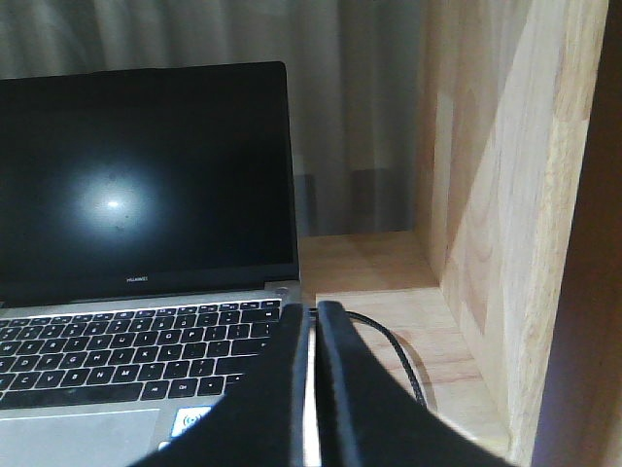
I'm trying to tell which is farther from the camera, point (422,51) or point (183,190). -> point (422,51)
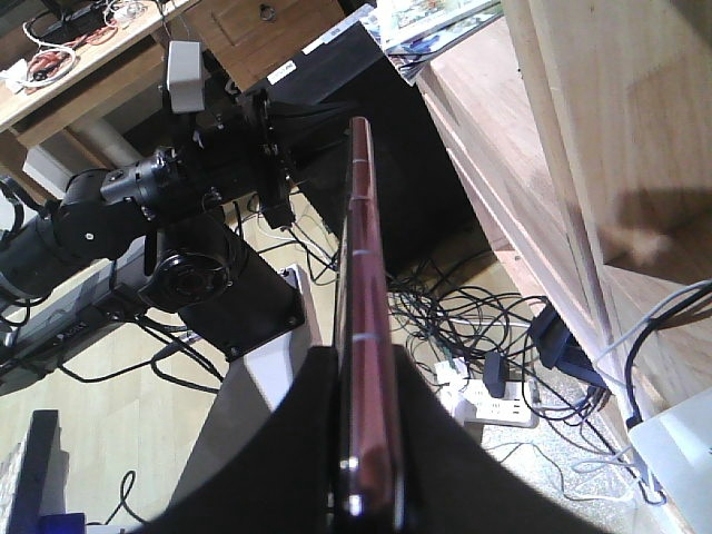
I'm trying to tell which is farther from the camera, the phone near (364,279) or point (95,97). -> point (95,97)
